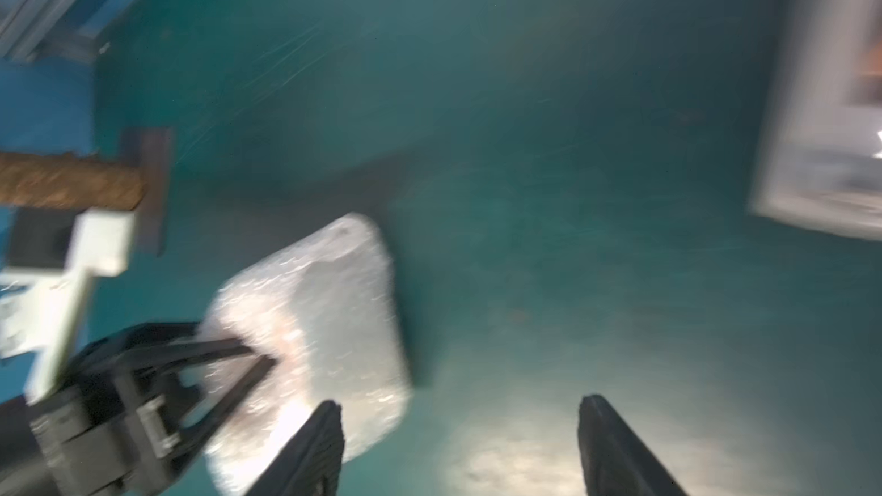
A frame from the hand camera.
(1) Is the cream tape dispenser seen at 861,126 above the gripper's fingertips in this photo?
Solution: Yes.
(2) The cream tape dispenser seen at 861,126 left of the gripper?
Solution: no
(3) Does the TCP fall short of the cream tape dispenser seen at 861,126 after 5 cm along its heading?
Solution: yes
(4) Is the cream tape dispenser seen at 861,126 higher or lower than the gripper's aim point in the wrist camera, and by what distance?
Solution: Go 5.6 cm up.
